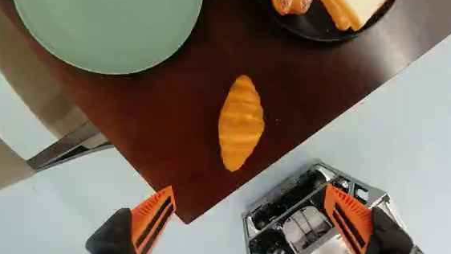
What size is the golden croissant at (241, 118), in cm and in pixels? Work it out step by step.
True size: about 13.5 cm
Endpoints: (241, 75), (241, 165)
Size in pixels = 165 - 75 = 90 px
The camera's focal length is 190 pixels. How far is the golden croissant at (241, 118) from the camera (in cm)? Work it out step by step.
Depth = focal length * true size / size in pixels = 190 * 13.5 / 90 = 28.5 cm
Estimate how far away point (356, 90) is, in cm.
32.8
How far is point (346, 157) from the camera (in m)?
1.146
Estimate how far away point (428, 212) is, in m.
1.265
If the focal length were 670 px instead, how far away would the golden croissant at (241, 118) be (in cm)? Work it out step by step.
Depth = focal length * true size / size in pixels = 670 * 13.5 / 90 = 100.5 cm
